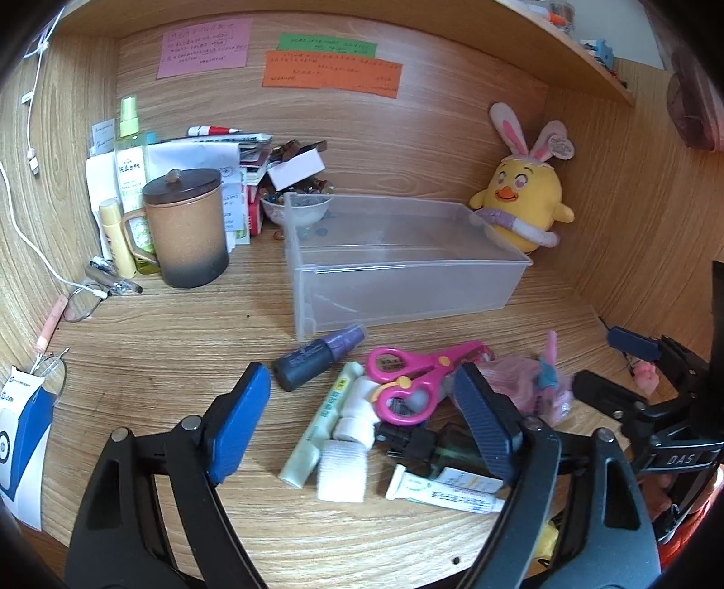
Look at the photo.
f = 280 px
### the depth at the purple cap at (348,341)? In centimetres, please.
22.8

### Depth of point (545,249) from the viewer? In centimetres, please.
46.4

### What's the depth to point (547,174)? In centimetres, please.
36.0

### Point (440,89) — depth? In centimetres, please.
36.2

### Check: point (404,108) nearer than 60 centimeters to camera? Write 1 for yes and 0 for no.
1

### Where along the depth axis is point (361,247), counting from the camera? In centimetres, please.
38.2

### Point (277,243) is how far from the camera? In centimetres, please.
36.9

